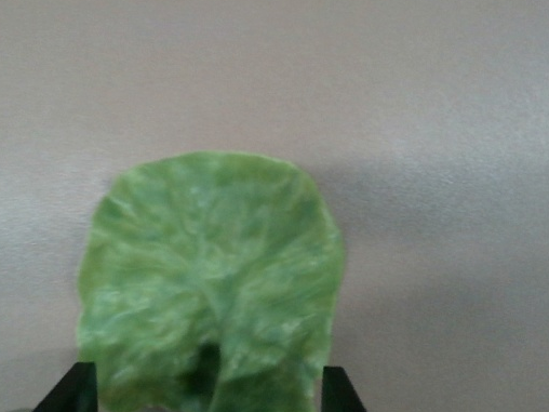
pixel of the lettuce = (210, 311)
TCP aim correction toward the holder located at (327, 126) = not in view
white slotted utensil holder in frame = N
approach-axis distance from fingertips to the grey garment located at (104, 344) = grey garment not found
